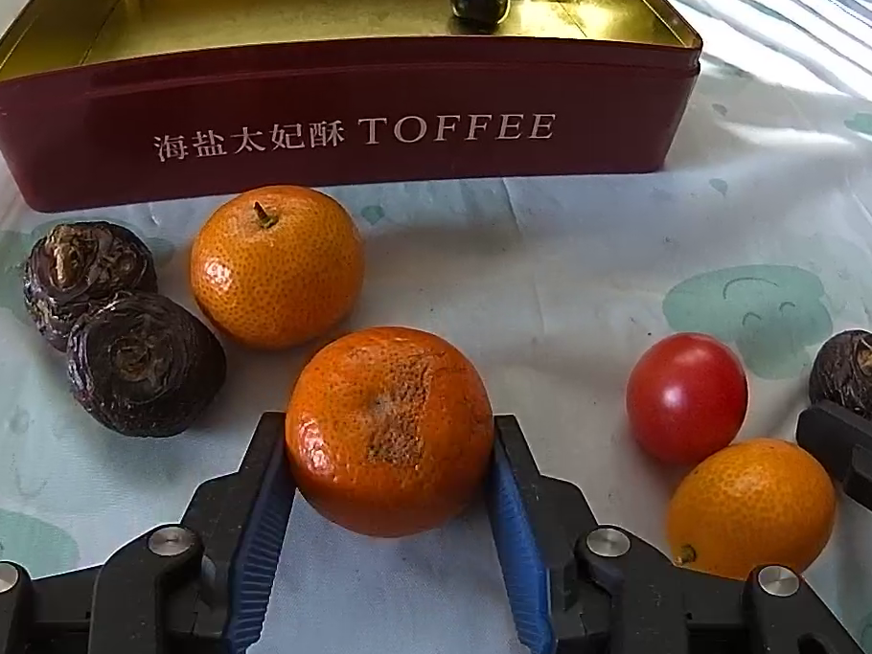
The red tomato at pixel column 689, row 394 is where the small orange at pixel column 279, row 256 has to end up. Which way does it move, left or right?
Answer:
Right.
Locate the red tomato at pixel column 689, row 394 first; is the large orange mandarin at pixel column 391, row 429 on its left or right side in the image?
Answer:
Left.
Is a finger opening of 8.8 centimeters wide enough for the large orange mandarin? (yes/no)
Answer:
Yes.
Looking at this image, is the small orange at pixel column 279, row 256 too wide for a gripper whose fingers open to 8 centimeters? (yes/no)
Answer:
No.
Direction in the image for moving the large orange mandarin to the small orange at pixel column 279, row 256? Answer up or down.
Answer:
Up.
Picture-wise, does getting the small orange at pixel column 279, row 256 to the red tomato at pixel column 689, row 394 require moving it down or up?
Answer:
Down.
